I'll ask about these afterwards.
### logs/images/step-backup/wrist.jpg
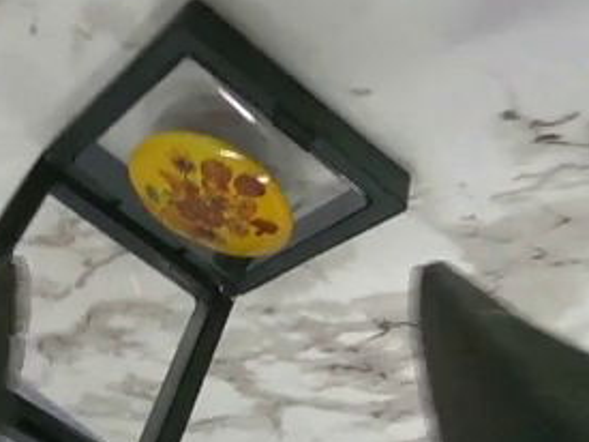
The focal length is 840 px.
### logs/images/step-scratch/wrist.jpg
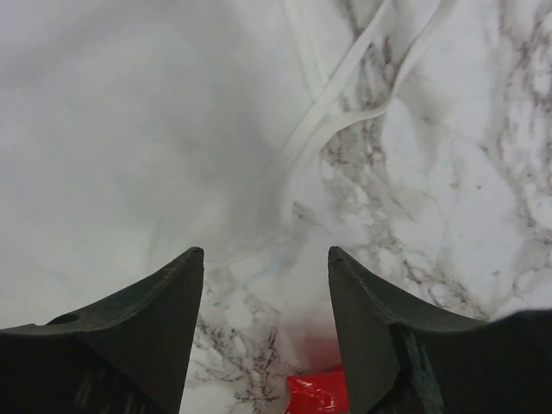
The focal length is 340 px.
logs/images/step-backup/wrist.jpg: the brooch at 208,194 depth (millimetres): 208
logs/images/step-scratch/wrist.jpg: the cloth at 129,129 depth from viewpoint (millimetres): 167
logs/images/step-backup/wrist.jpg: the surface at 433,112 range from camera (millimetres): 188
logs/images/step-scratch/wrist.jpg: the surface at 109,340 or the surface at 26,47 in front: surface at 109,340
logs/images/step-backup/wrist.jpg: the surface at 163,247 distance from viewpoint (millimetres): 237
